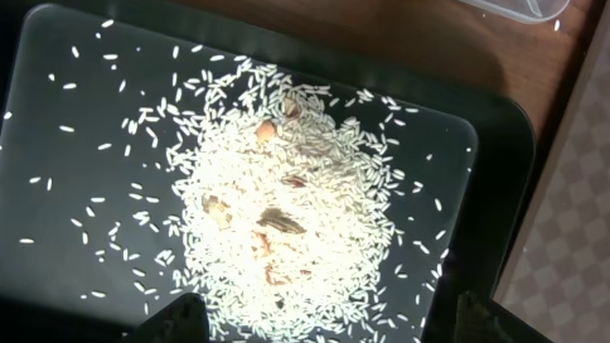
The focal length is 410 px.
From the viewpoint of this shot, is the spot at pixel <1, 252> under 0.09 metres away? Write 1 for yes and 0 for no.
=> 0
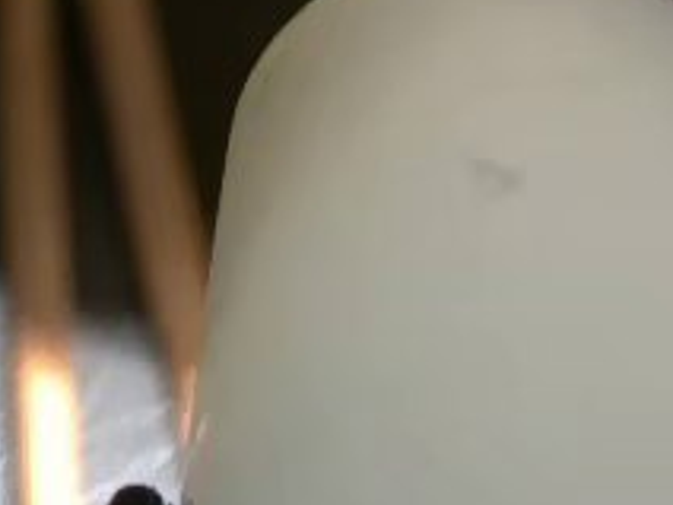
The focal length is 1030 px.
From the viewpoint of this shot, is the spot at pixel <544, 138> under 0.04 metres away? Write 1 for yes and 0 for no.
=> 0
